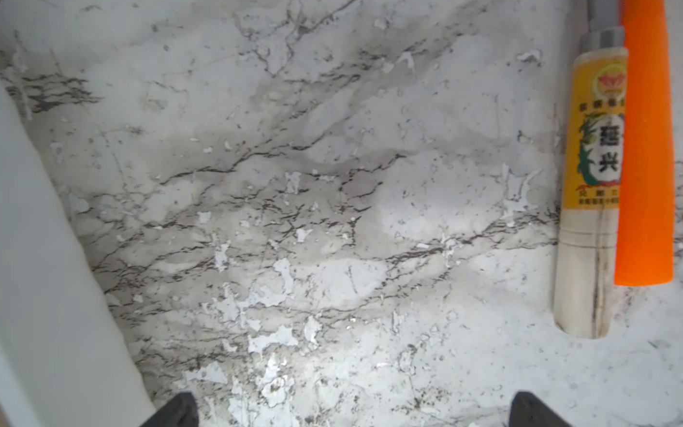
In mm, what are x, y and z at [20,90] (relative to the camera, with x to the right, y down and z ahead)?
(-153, -54, 159)

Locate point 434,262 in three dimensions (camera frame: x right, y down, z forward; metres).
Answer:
(0.051, 0.025, 0.174)

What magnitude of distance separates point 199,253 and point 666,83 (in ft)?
0.789

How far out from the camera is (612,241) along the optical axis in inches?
5.97

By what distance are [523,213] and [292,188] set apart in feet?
0.403

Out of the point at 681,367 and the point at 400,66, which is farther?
the point at 681,367

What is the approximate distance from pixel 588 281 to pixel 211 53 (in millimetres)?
207

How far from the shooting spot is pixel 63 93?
16.0cm

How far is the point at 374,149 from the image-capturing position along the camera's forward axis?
0.166 meters

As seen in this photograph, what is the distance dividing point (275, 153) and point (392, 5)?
86mm

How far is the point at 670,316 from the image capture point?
181 millimetres

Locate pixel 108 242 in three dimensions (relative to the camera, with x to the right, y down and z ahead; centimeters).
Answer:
(-12.0, 1.4, 16.8)

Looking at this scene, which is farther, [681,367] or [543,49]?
[681,367]

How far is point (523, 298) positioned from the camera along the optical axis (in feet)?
0.581

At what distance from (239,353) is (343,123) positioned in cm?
12.8

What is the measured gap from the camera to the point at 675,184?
17.3cm

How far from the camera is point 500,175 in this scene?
0.169 m

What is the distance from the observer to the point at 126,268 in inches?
6.69

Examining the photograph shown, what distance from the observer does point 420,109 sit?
0.165 meters

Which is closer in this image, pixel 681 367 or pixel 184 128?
pixel 184 128

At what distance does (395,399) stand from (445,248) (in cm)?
8.6
